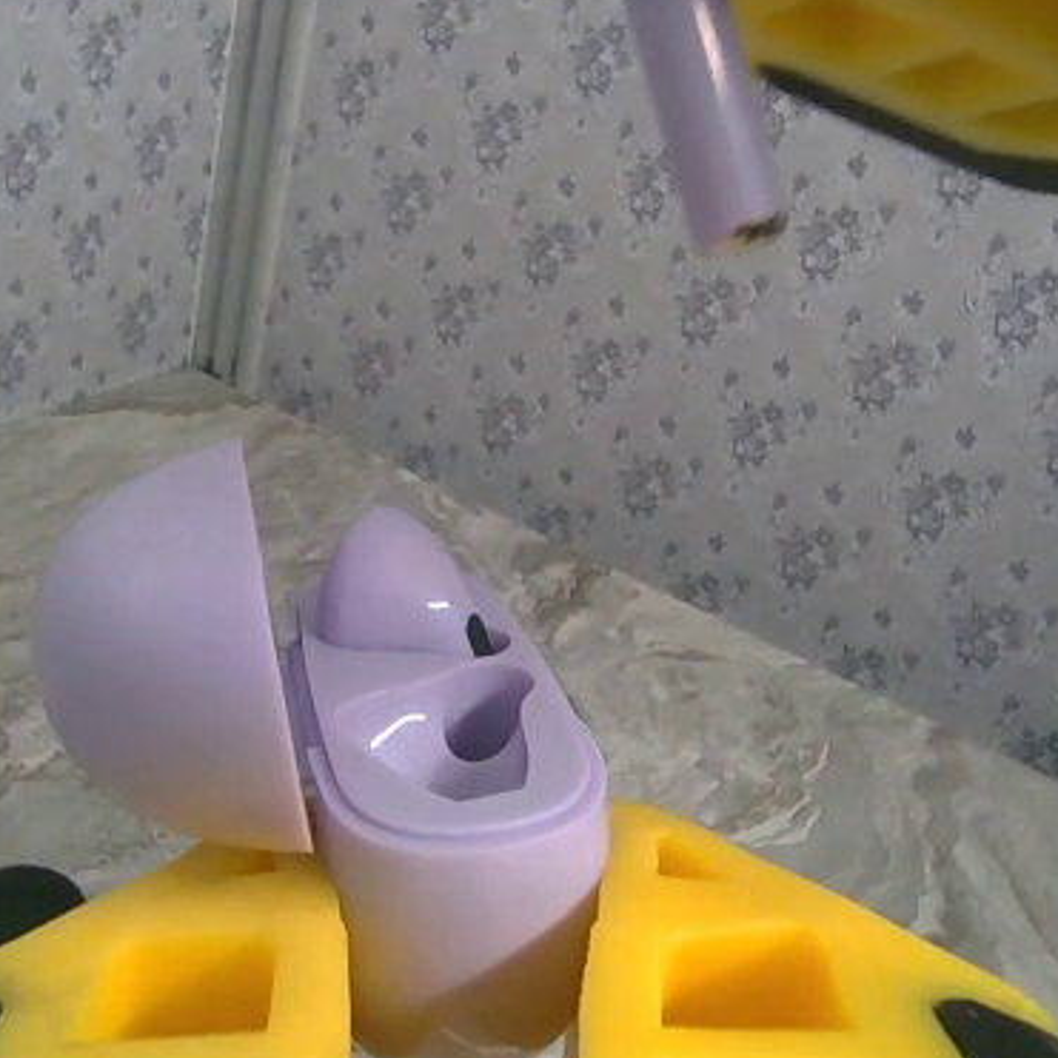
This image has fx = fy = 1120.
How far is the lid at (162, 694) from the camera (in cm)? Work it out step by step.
Real size: about 2.4 cm
Opposite edges: (127, 486), (187, 835)
Size in the image = sqrt((187 - 127)^2 + (835 - 486)^2) = 354 px
Distance from the camera = focal length * real size / size in the image = 1120 * 2.4 / 354 = 7.6 cm
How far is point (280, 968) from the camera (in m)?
0.07
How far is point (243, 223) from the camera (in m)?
0.86
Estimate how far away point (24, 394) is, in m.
0.76
